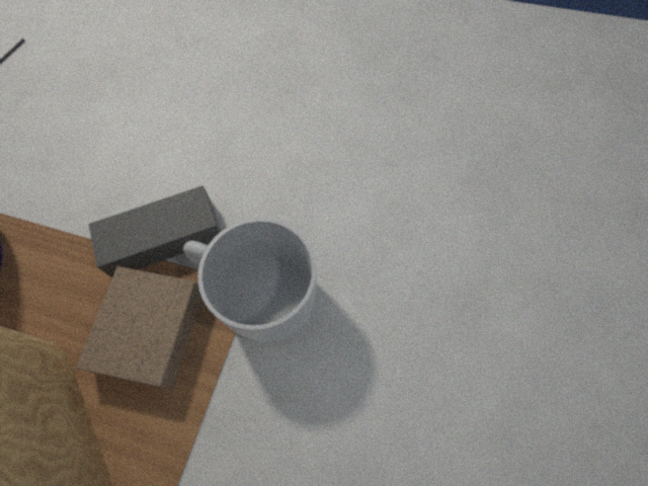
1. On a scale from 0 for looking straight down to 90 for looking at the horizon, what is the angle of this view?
about 23 degrees
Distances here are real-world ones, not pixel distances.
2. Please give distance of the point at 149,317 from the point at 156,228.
about 7.8 cm
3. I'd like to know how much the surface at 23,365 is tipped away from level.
about 90 degrees
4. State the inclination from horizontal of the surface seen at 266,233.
about 88 degrees
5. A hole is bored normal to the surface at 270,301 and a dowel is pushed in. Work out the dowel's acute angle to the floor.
about 90 degrees
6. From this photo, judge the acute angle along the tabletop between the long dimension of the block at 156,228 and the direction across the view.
about 22 degrees
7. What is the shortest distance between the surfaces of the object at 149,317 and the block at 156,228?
about 0.5 cm
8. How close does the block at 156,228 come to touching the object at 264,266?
about 1.8 cm
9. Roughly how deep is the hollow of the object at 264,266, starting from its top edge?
about 6.5 cm
